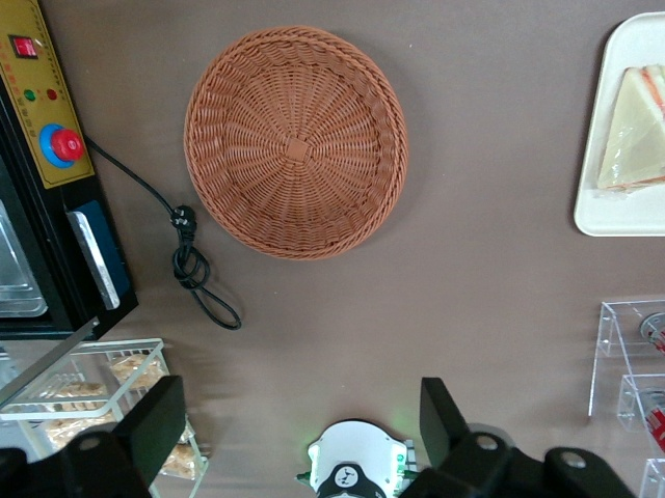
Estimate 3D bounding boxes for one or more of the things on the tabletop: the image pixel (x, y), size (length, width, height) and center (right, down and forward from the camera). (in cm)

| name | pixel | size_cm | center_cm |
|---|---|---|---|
| round brown wicker basket | [296, 143] | [28.1, 28.0, 6.0] | [-4.7, -13.1, 54.0] |

